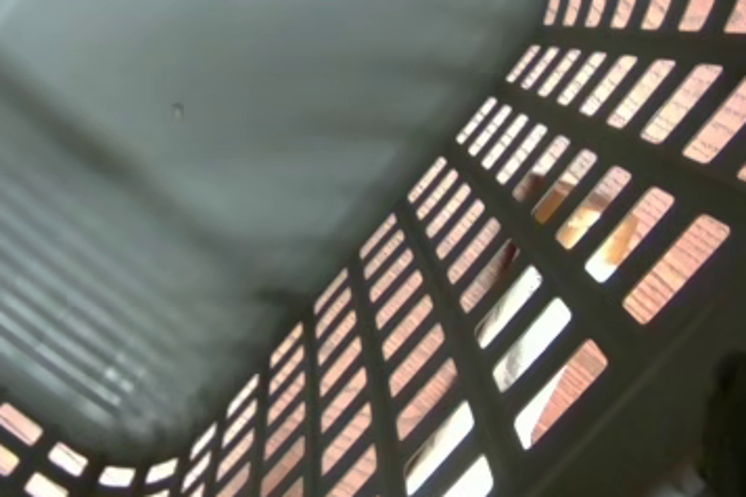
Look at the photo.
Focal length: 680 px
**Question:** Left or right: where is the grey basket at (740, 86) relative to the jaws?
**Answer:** Right, judging by the image.

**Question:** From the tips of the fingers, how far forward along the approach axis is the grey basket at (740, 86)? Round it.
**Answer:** That'd be 3 inches.

